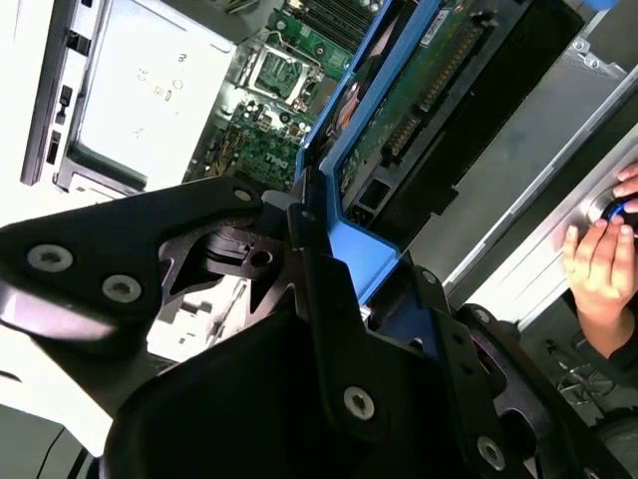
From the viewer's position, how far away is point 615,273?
0.47 metres

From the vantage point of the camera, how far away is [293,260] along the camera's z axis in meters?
0.10

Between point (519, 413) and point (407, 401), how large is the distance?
44mm

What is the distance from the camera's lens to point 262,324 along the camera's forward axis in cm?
8.1

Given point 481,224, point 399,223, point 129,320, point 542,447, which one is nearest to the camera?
point 129,320

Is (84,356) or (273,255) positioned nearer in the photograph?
(84,356)

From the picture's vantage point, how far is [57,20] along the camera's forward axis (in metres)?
0.23

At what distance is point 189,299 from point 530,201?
0.44 metres

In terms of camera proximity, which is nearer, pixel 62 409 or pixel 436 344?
pixel 62 409

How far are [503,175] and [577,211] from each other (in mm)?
223

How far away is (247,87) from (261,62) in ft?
0.09

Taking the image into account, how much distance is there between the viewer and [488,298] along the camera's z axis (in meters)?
0.57

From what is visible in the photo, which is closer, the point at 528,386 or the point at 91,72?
the point at 528,386

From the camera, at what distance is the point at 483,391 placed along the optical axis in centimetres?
8.4

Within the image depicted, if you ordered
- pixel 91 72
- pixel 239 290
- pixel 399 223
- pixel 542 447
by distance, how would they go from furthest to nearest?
pixel 239 290, pixel 91 72, pixel 399 223, pixel 542 447

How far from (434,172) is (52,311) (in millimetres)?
100

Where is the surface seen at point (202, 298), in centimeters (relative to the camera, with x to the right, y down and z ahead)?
(-16.1, 8.6, 55.1)

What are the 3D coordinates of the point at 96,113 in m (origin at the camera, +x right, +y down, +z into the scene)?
(-0.153, -0.086, 0.270)

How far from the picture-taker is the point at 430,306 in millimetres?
113

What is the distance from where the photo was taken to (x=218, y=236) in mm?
103

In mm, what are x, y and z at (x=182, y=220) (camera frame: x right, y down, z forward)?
(-31, -4, 89)

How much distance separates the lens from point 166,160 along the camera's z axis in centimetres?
29.0
